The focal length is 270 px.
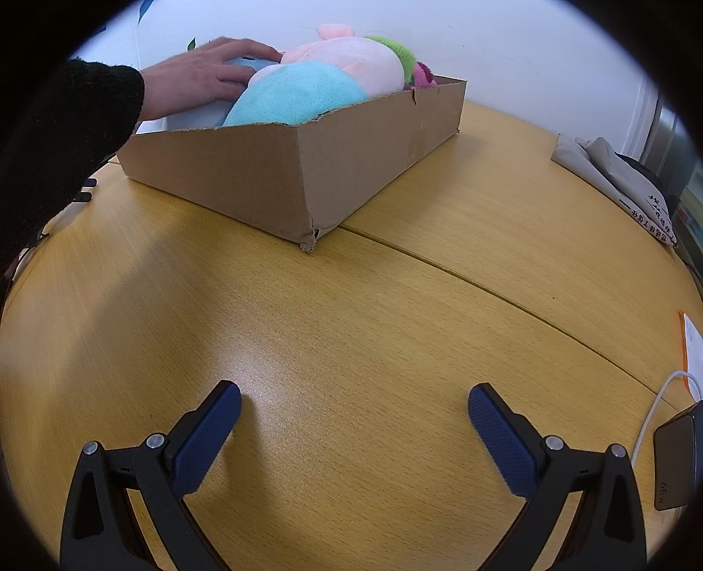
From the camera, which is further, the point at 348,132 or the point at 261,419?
the point at 348,132

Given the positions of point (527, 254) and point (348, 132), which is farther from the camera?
point (527, 254)

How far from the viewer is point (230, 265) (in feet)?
0.49

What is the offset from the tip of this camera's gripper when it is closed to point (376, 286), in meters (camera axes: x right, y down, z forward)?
(0.011, -0.046, 0.011)

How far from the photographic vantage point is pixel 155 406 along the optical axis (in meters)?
0.10

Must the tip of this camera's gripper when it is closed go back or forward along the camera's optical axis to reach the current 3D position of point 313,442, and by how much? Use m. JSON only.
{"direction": "back", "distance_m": 0.035}

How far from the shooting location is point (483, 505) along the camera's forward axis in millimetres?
75

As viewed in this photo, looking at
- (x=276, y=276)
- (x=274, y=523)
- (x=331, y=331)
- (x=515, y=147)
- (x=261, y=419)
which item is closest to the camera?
(x=274, y=523)

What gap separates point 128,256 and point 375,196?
0.20 metres

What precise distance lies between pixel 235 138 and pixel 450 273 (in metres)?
0.14

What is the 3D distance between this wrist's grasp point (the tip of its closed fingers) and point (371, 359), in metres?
0.02

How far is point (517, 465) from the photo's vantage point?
60 millimetres

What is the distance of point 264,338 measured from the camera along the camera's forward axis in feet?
0.40

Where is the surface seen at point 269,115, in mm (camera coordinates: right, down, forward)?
(-43, -97, 110)

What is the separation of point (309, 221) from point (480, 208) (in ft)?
0.46

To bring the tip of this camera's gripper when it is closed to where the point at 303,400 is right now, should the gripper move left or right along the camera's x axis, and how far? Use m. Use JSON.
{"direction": "left", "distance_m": 0.021}

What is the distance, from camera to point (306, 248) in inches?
6.04

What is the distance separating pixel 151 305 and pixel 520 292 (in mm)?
223

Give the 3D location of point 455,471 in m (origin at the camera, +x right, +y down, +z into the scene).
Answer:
(0.040, 0.065, 0.086)

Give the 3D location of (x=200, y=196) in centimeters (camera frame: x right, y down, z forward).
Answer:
(-12.2, -8.6, 18.0)

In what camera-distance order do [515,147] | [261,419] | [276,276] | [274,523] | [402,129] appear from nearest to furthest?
[274,523]
[261,419]
[276,276]
[402,129]
[515,147]

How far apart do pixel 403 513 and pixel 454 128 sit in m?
0.40

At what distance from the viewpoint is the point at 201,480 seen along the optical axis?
0.204 ft

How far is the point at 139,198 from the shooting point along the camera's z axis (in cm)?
22.1

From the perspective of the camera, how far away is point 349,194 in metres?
0.16

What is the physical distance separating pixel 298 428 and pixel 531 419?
102 millimetres

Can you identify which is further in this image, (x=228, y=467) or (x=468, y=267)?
(x=468, y=267)
